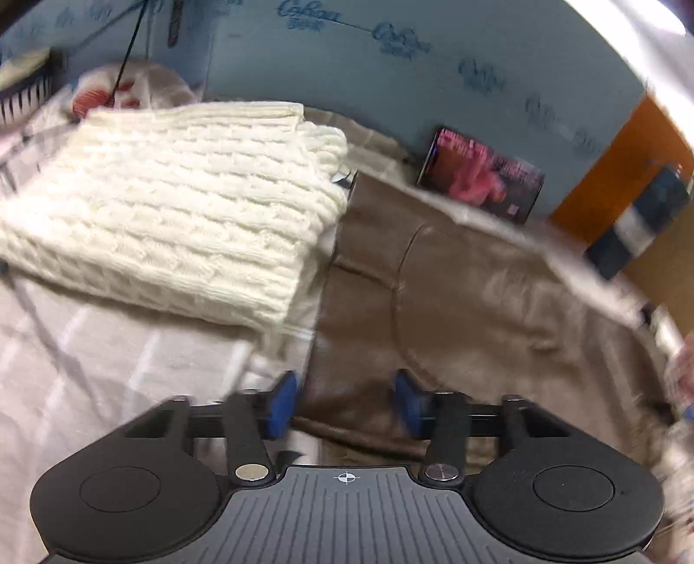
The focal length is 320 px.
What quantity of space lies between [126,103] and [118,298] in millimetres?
222

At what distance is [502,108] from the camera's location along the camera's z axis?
269 mm

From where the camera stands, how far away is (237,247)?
14.8cm

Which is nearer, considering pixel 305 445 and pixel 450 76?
pixel 305 445

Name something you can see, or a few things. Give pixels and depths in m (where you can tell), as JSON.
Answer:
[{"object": "striped cloth", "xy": [86, 347], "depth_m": 0.122}, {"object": "pink-printed box", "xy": [482, 173], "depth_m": 0.319}, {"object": "blue foam board", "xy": [391, 78], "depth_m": 0.252}, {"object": "brown leather-look garment", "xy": [468, 294], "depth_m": 0.225}, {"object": "folded cream cable-knit sweater", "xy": [173, 203]}]

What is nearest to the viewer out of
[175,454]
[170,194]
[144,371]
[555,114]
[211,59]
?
[175,454]

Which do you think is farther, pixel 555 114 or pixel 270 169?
pixel 555 114

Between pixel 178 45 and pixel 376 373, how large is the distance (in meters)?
0.352

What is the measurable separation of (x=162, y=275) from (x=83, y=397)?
0.074m

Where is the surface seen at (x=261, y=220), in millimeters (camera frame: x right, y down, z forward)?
(-43, -38, 157)

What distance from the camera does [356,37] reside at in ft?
0.714

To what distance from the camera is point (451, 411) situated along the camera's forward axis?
88mm

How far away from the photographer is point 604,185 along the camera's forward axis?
36.0 cm

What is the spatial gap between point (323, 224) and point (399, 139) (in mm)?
191

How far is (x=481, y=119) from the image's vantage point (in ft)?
0.926

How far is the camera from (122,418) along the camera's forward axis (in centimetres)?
11.5

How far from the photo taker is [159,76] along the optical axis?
23.2 centimetres

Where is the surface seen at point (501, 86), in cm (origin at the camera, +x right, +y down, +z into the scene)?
(15.5, -21.1, 24.8)
